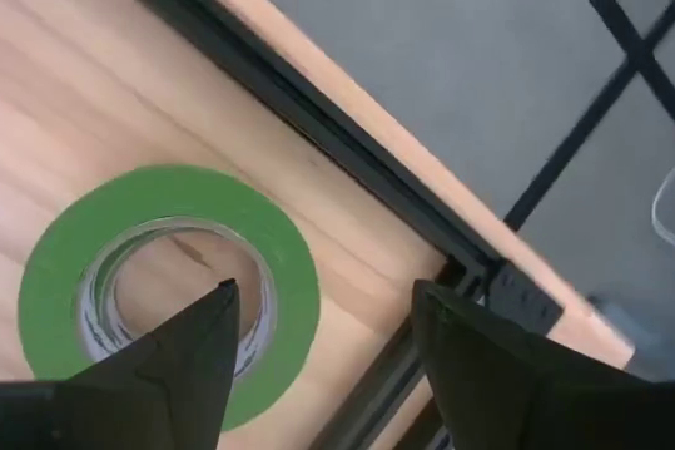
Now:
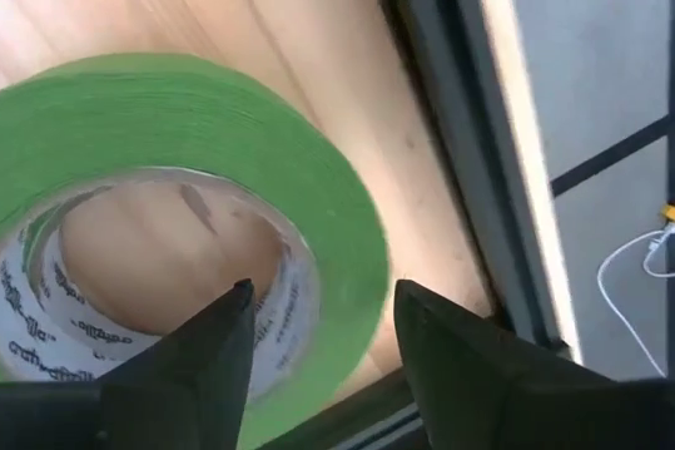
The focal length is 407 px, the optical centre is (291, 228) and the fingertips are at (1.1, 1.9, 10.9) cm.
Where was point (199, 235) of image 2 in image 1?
[202, 274]
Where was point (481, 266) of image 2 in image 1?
[417, 230]
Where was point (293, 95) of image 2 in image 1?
[227, 166]
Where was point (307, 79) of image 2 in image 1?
[232, 154]
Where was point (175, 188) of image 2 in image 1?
[175, 246]
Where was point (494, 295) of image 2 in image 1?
[437, 249]
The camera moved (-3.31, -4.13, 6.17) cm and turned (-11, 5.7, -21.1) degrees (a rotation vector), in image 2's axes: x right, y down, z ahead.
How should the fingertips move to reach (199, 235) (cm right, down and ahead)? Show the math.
Same point in image 1: (202, 274)
Lens distortion: small
Without the rotation = (202, 274) rotated by (11, -5.7, 21.1) degrees = (162, 154)
Shift in y = 154 - 235 = -81 px
Pixels from centre = 154 - 228 = -74 px
Depth = (focal length * move down - pixels from centre * move ahead) / shift = (407 * (-4.13) - (-74) * 6.17) / (-81) = (-1680.91 - (-456.58)) / (-81) = -1224.33 / (-81) = 15.1 cm
Right of the camera = (x - centre x) * depth / focal length = (199 - 291) * 15.1 / 407 = -3.4 cm
Down from the camera = (y - centre y) * depth / focal length = (235 - 228) * 15.1 / 407 = 0.3 cm
From the fingertips = (right, down, depth) - fingertips = (-3.4, 0.3, 15.1) - (1.1, 1.9, 10.9) = (-4.5, -1.6, 4.2) cm
Between the fingers? no
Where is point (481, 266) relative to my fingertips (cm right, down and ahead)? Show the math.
Same point in image 1: (417, 230)
Lens distortion: small
Without the rotation = (417, 230) rotated by (11, -5.7, 21.1) degrees = (380, 191)
Shift in x = 380 - 481 = -101 px
Pixels from centre = 380 - 291 = 89 px
Depth = (focal length * move right - pixels from centre * move ahead) / shift = (407 * (-3.31) - 89 * 6.17) / (-101) = (-1347.17 - 549.13) / (-101) = -1896.3 / (-101) = 18.8 cm
Right of the camera = (x - centre x) * depth / focal length = (481 - 291) * 18.8 / 407 = 8.8 cm
Down from the camera = (y - centre y) * depth / focal length = (266 - 228) * 18.8 / 407 = 1.8 cm
From the fingertips = (right, down, depth) - fingertips = (8.8, 1.8, 18.8) - (1.1, 1.9, 10.9) = (7.7, -0.1, 7.9) cm
Between the fingers? no
